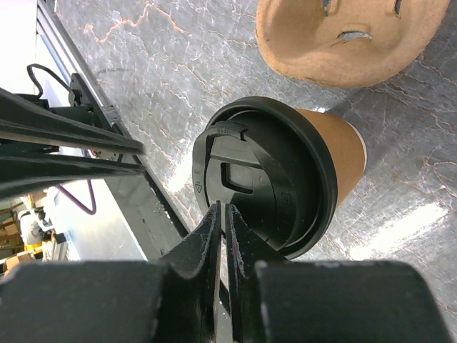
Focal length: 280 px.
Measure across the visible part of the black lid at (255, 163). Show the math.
Physical span ≈ 7.1 cm
Edges: (201, 134), (334, 207)
Span in the image = √((334 − 201)² + (207 − 134)²) = 152 px
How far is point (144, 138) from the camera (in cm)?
39.6
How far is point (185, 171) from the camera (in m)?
0.346
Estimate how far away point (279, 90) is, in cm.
23.4
